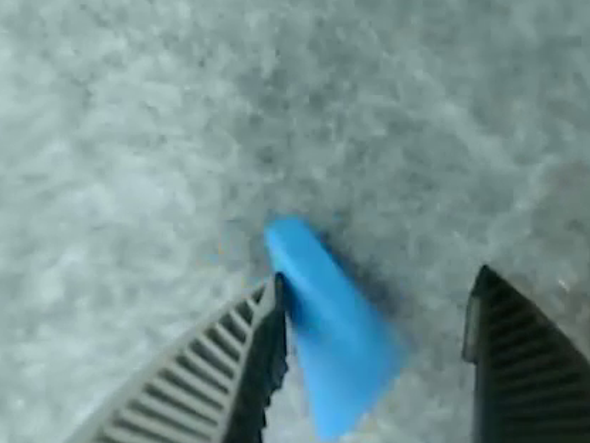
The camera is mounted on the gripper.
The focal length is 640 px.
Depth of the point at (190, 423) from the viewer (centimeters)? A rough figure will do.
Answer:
9 centimeters
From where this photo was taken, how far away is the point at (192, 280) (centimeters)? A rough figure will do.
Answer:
14 centimeters
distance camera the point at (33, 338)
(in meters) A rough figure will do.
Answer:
0.14 meters
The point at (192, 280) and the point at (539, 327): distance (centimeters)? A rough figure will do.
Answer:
7 centimeters
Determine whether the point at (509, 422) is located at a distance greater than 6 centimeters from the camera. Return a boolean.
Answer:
true
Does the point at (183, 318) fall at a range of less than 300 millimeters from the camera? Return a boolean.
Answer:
true
